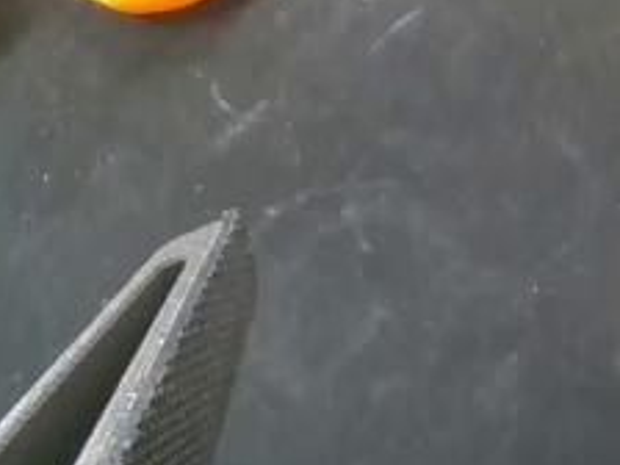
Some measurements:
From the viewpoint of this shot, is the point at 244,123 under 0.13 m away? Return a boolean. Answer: false
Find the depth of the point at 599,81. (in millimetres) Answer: 284 mm
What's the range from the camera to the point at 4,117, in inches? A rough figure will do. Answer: 15 in
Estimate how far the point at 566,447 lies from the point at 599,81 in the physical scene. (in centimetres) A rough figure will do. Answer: 12 cm
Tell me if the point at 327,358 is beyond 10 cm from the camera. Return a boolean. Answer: true
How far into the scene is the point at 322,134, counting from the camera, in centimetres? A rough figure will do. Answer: 32 cm
